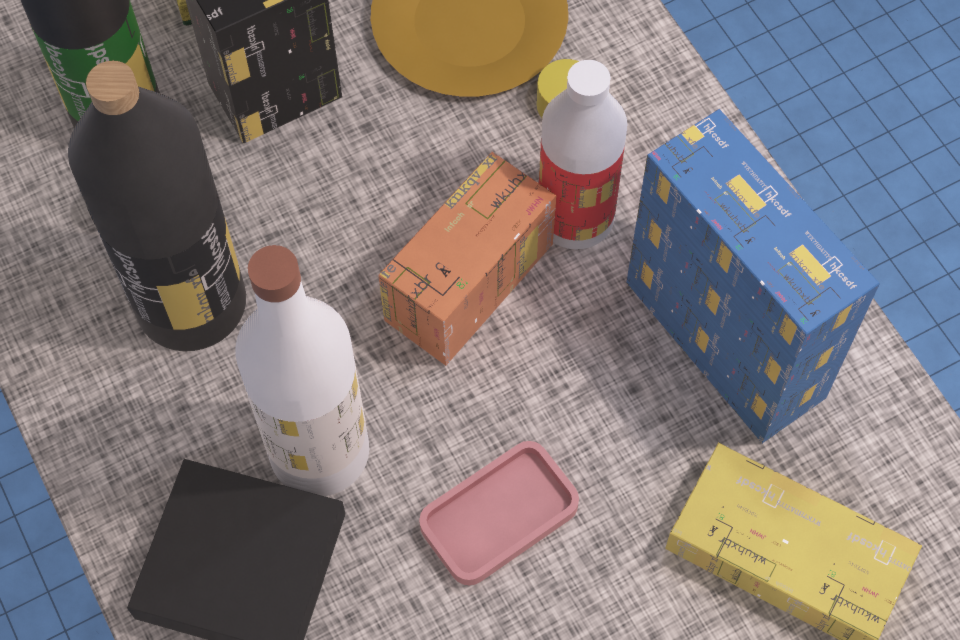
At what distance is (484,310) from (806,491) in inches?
10.99

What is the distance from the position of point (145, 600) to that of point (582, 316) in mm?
397

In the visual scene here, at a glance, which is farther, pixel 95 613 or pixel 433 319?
pixel 95 613

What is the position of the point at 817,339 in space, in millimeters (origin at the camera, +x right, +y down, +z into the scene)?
(225, 13, 1125)

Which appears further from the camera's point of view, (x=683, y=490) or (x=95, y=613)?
(x=95, y=613)

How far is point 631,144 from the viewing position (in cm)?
138.8

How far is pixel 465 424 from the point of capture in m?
1.282

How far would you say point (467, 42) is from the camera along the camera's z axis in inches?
56.17

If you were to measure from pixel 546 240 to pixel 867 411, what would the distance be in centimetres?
28.0

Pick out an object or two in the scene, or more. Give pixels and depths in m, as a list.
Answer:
- tray [499, 512]: 1.248 m

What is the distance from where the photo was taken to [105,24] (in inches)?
48.81

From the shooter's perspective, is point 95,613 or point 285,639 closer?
point 285,639

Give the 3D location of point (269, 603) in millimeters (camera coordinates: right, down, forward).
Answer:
(-149, 200, 1191)

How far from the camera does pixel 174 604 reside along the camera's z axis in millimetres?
1191

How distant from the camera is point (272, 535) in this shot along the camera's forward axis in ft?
3.979

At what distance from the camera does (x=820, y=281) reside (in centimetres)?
111.2

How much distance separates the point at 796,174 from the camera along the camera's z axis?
7.168ft

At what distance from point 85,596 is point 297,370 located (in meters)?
0.982
